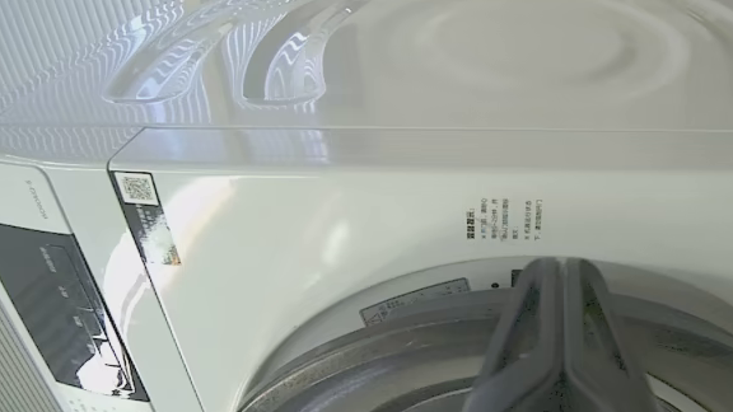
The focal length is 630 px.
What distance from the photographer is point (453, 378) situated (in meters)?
0.39

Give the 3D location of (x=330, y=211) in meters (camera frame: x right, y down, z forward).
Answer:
(-0.019, 0.003, 0.378)

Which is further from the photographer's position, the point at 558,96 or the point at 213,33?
the point at 213,33

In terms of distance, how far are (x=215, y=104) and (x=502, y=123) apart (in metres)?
0.19

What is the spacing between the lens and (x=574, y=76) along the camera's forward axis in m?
0.42

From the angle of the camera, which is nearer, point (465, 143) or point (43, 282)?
point (465, 143)

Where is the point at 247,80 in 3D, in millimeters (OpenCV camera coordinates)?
(-82, -91, 479)

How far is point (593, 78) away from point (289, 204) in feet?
0.74

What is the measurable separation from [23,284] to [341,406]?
8.71 inches

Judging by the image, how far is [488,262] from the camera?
37.5 centimetres

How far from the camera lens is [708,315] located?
0.33 m

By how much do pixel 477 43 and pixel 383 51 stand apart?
2.99 inches

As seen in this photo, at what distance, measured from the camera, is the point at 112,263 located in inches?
17.17

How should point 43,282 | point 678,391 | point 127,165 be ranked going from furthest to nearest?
point 43,282 > point 127,165 > point 678,391

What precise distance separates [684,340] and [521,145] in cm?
14.5

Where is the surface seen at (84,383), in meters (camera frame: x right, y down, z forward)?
(-0.194, 0.126, 0.513)

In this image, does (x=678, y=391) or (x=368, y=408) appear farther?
(x=368, y=408)

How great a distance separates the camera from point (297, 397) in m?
0.39

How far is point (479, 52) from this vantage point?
482 millimetres

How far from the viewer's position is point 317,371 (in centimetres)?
38.2

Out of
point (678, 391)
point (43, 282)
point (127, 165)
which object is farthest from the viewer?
point (43, 282)

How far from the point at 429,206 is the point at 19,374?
1.70m

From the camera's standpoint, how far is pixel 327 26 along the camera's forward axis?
22.17 inches
